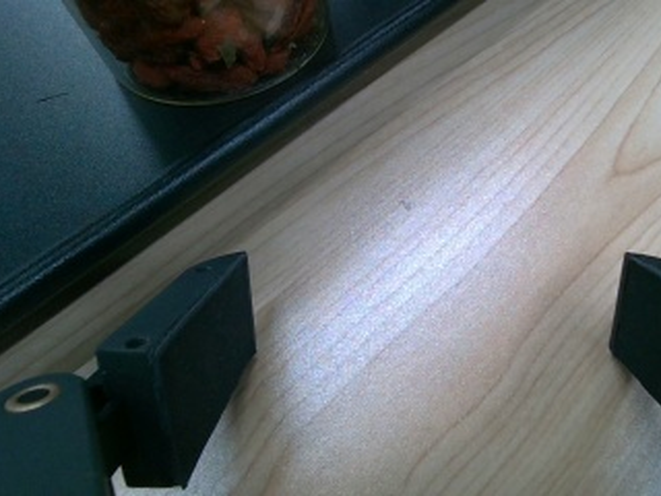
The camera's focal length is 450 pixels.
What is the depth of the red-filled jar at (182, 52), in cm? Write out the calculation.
Real size: about 5.4 cm
Edges: (100, 52), (315, 52)
Apparent size = 315 - 100 = 215 px
Depth = focal length * real size / apparent size = 450 * 5.4 / 215 = 11.3 cm
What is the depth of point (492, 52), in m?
0.146
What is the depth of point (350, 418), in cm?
9.4
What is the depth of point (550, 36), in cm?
15.0
